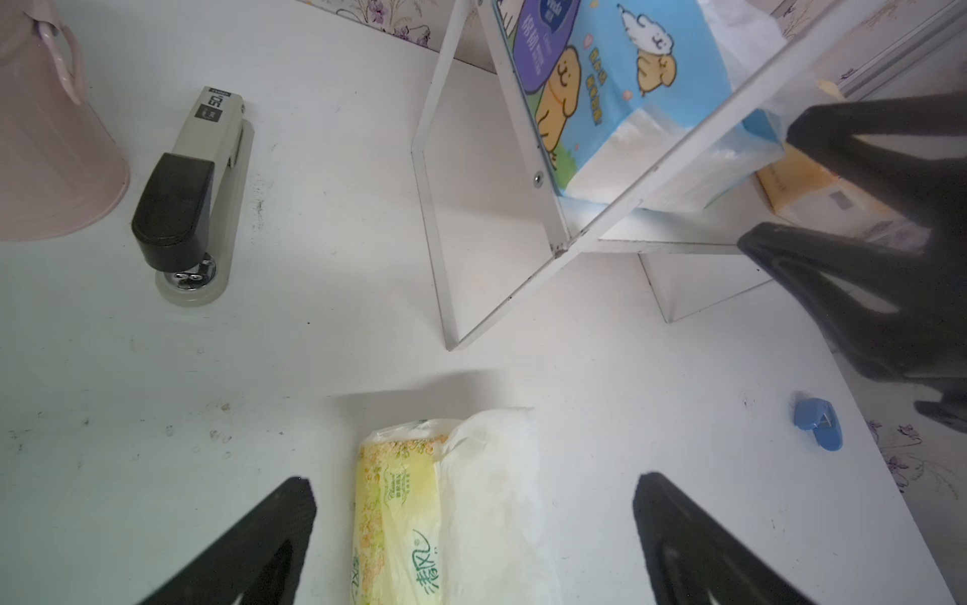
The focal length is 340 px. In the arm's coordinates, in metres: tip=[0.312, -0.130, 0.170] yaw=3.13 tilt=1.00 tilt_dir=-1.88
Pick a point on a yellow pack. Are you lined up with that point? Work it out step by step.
Yellow pack: at (402, 497)
Spot straight below the gripper: (391, 486)
Gap right in the image: about 0.006 m
Gap up in the image: about -0.005 m
Image right, in the arm's axes = (cos(yaw), sin(yaw)) = (cos(3.13), sin(3.13)) = (-1.000, 0.012)
Image up, in the arm's axes = (-sin(yaw), cos(yaw)) = (-0.012, -1.000)
Move = gap right * image right + gap up * image up = 0.006 * (-1.000, 0.012) + (-0.005) * (-0.012, -1.000) = (-0.006, 0.005) m
Target = tip + move = (0.312, -0.130) + (-0.006, 0.005) = (0.306, -0.125) m
Distance to move = sqrt((-0.006)^2 + 0.005^2) = 0.008 m
Lined up (within 0.02 m)? 0.008 < 0.02, so yes
